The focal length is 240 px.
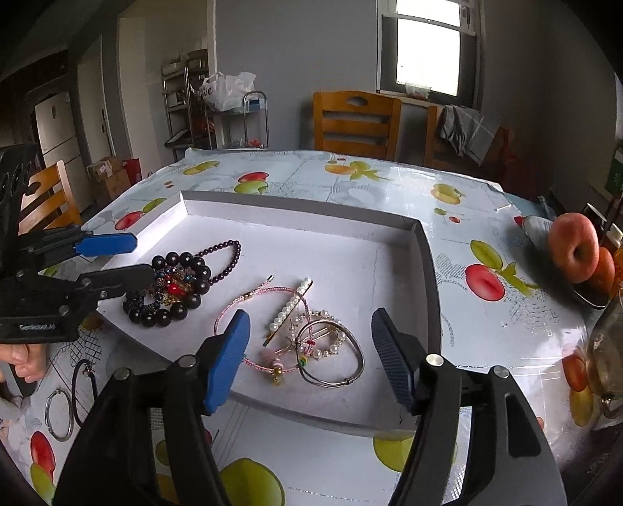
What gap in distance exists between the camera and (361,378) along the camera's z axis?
138 millimetres

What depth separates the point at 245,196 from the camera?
26.1 centimetres

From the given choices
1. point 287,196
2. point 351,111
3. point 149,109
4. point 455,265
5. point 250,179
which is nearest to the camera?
point 455,265

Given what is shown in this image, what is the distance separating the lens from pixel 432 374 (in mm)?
67

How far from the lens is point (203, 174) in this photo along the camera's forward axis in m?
0.44

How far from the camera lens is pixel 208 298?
19.1 cm

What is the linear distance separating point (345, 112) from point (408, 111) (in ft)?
1.03

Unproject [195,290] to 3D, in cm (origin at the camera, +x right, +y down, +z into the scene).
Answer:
(-9.4, 3.0, 18.4)

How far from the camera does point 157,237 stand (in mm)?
254

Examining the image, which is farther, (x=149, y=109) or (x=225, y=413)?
(x=149, y=109)

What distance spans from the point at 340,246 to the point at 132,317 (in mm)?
207

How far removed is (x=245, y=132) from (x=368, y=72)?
0.69 m

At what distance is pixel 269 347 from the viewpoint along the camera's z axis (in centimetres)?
15.8

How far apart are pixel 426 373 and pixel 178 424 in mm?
81

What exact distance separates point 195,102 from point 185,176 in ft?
7.06

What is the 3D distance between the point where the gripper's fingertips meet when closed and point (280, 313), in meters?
0.05

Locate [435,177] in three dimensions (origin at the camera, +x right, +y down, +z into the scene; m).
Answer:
(0.254, -0.156, 0.414)

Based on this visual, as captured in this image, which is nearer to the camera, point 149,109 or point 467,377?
point 467,377

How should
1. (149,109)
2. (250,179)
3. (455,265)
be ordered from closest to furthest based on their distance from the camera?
(455,265) < (250,179) < (149,109)

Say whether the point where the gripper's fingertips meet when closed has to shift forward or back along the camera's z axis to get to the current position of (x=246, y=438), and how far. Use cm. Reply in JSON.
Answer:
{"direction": "back", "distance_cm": 2.1}

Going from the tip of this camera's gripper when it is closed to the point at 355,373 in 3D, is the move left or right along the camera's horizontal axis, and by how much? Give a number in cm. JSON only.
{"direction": "right", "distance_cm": 3.0}

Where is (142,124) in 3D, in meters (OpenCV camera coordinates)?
(-1.602, -1.262, 1.644)

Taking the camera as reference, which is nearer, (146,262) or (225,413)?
(225,413)

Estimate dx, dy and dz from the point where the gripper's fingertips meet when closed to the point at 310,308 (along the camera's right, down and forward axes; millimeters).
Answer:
(1, 5, 54)

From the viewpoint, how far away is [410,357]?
0.08 meters

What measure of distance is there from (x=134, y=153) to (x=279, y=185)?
2246 millimetres

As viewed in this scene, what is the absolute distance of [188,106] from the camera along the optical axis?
1.79 meters
